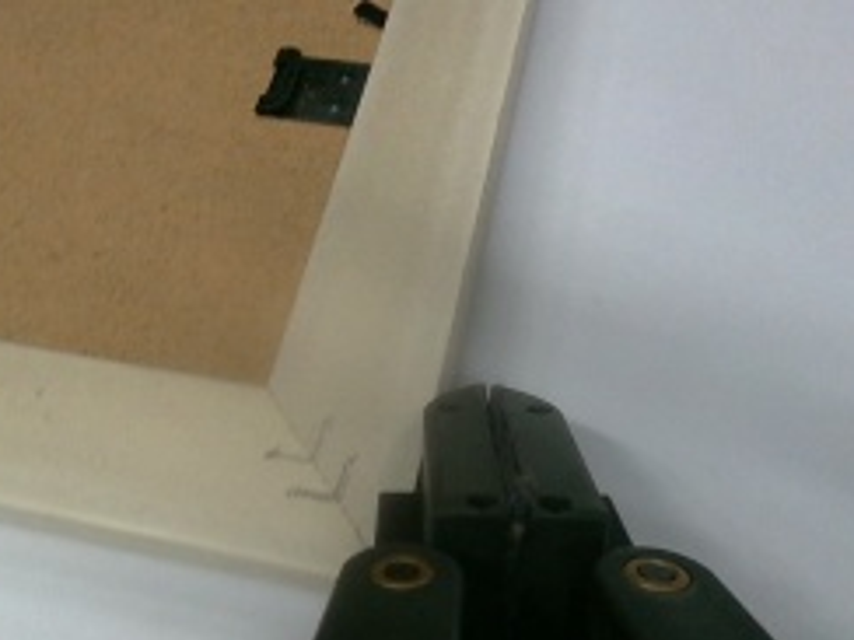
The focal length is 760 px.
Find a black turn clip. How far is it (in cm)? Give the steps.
Location: (306, 85)
Edge pixels: (272, 81), (358, 99)
Size in pixels = √((358 - 272)² + (99 - 81)²) = 88 px
Actual size ≈ 2.0 cm
Depth = focal length × actual size / size in pixels = 760 × 2.0 / 88 = 17.3 cm
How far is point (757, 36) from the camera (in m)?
0.173
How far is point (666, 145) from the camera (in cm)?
16.4
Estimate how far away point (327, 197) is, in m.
0.157
